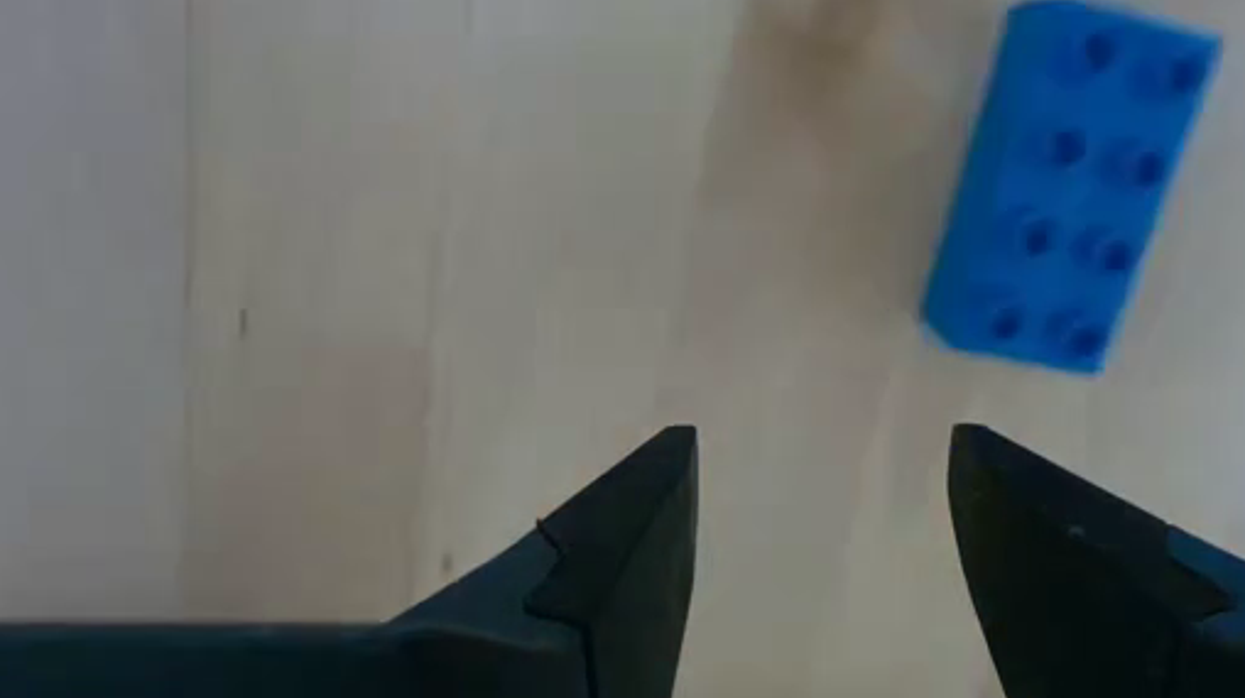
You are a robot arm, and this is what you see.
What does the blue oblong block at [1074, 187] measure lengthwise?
Around 0.065 meters, longest side.
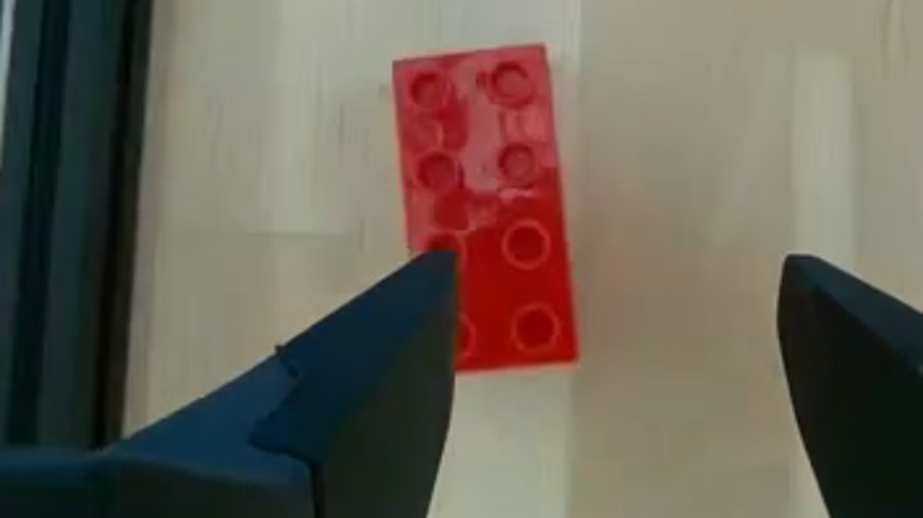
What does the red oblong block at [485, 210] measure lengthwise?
Around 0.063 meters, longest side.
